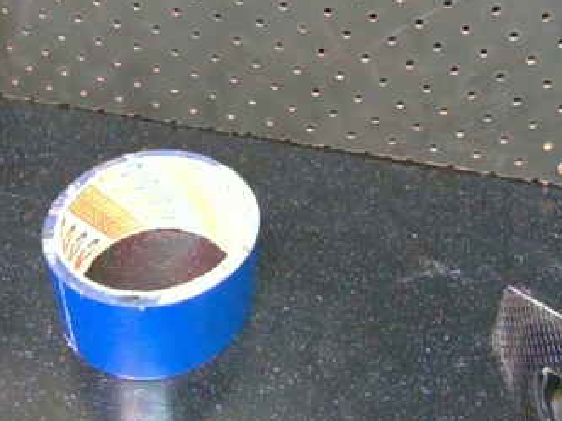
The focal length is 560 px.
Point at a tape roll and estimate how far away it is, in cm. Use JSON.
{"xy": [150, 231], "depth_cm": 28.9}
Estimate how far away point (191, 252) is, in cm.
27.9
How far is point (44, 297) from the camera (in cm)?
25.5
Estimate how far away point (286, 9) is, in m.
0.319
